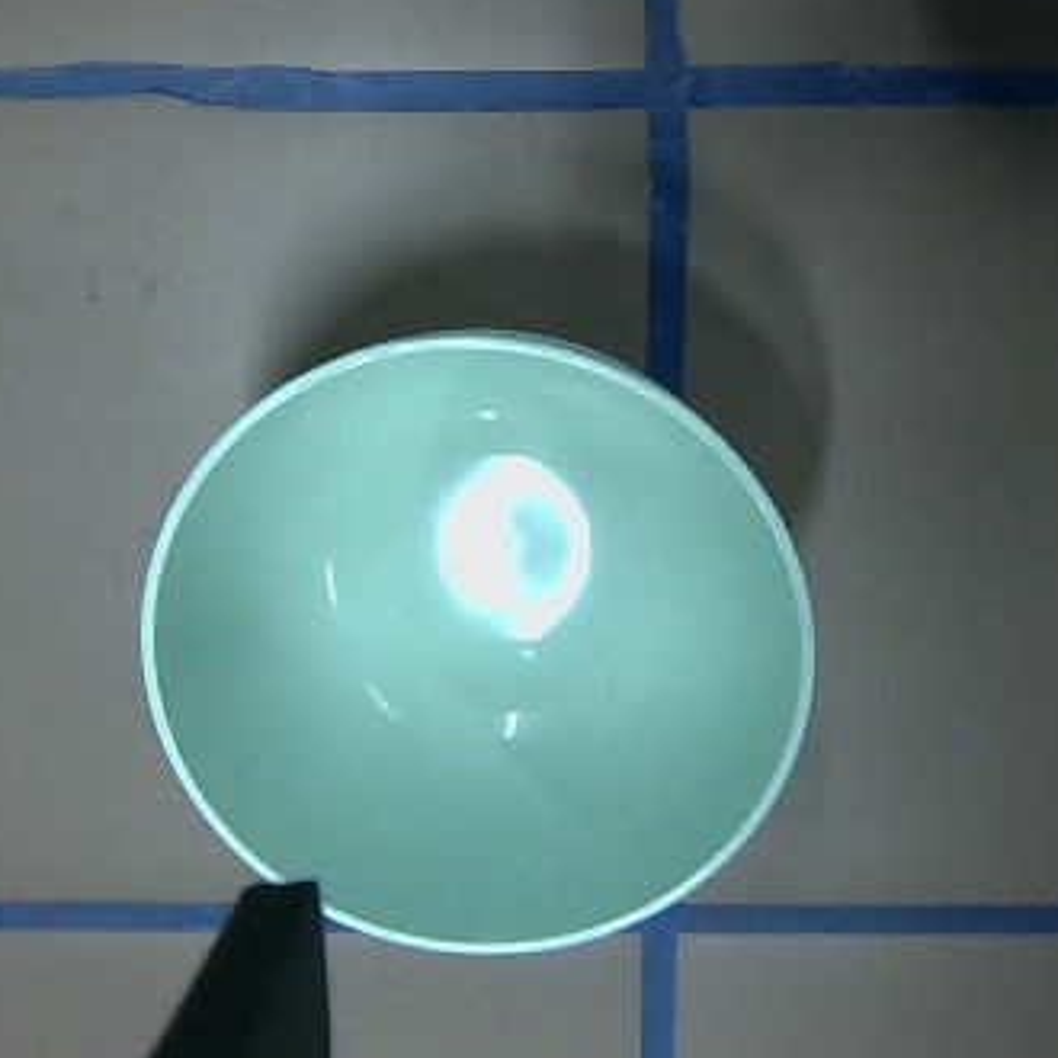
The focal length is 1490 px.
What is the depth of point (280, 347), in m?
0.386
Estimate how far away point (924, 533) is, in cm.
40.2
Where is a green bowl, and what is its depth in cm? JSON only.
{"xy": [485, 639], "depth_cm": 39.6}
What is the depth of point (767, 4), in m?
0.362
